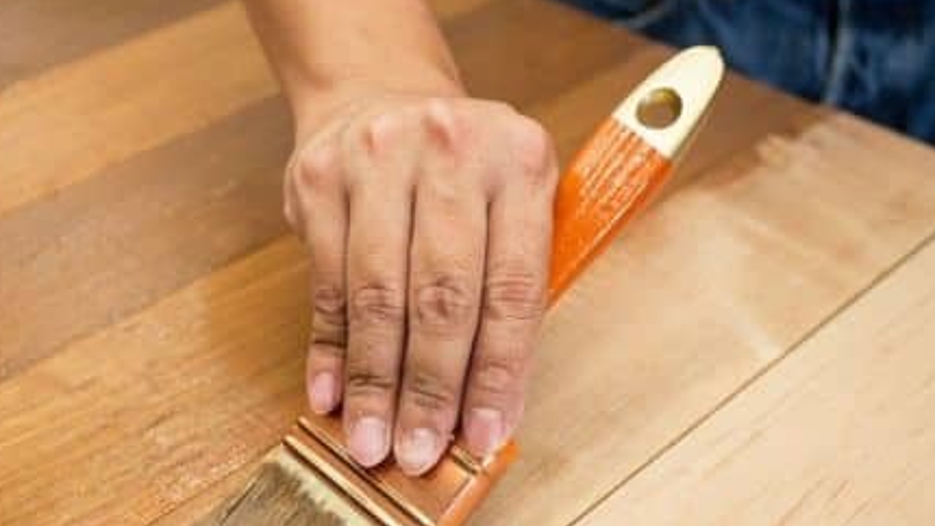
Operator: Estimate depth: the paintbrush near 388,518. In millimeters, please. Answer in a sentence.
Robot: The camera sees the paintbrush near 388,518 at a depth of 456 millimeters.
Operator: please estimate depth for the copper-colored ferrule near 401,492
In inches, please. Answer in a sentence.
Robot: From the lens, the copper-colored ferrule near 401,492 is about 18.0 inches away.
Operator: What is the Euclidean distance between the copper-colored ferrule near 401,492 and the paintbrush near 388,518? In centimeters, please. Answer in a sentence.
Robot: Measured point to point, the copper-colored ferrule near 401,492 and the paintbrush near 388,518 are 0.8 centimeters apart.
